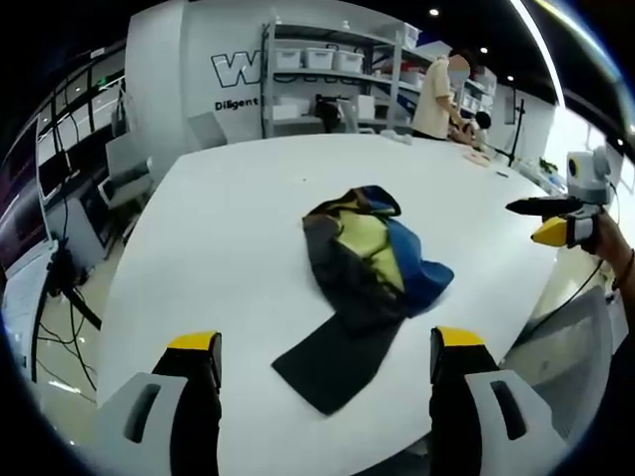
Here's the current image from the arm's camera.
Could you tell me how far apart the garment at pixel column 364, row 273 and the table at pixel column 228, row 219 really are? Reply in plain English. Answer: About 30.5 centimetres apart.
What's the distance to the table at pixel column 228, row 219 from the camera position? Reply in plain English. Answer: 42.1 centimetres or so.
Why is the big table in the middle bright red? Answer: The big table in the middle is white, not red.
The surface at column 163, row 107 and the garment at pixel column 364, row 273: which of them is farther from the lens? Reply in plain English. Answer: The farther one is the surface at column 163, row 107.
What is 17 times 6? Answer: 17 times 6 is 102.
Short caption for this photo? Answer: Crumpled garment before a robot gripper
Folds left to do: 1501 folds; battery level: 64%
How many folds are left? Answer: There are 1501 folds left to do.
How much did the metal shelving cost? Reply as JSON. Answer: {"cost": null, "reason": "can't tell from the photo"}
